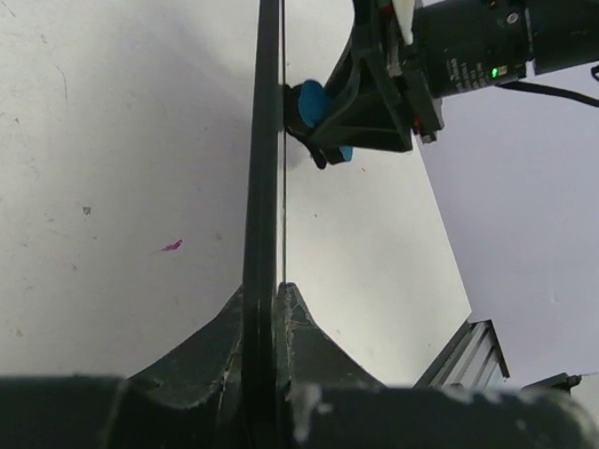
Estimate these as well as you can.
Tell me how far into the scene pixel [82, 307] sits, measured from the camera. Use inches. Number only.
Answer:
9.1
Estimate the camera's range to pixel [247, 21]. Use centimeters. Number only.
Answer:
43.0
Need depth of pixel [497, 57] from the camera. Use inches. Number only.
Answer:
11.2
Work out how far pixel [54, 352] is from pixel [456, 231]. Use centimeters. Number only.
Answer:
65.2
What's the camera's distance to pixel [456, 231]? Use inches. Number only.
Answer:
30.0
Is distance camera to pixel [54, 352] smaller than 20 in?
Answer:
Yes.
